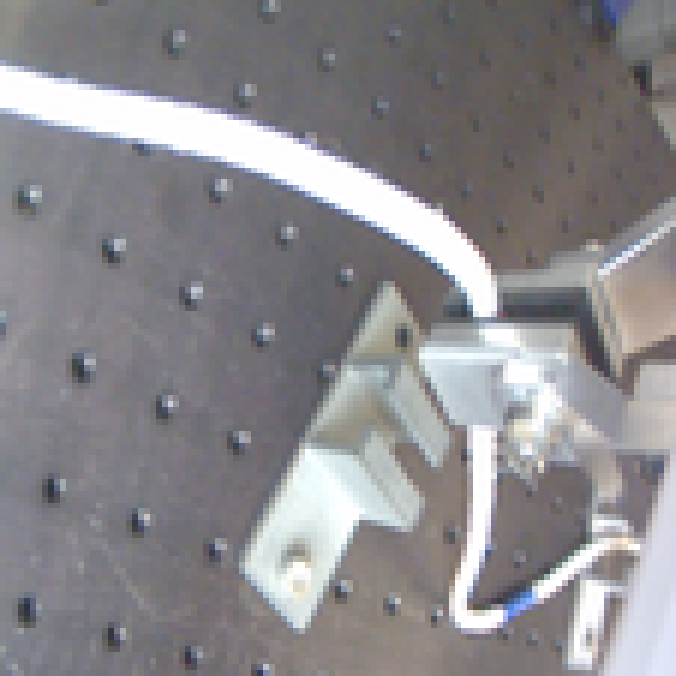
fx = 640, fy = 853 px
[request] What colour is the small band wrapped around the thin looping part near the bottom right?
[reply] Blue
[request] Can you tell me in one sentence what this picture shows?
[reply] A slightly blurry close-up of a dark surface dotted with a grid of holes, with a bent metal bracket fastened to it and a thick white cable running through a metal clamp-like fitting on the right.
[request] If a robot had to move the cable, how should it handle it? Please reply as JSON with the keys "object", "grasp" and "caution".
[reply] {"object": "cable", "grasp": "pinch it gently across its width on the free stretch away from the metal fitting", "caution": "avoid pulling hard or bending it sharply, since it passes through the metal fitting"}
[request] Ranking point (535, 188) and the fixture at (355, 469) by distance from the camera, which comes out farther? Answer in a sentence.
[reply] Comparing the fixture at (355, 469) and point (535, 188), the more distant object is point (535, 188).
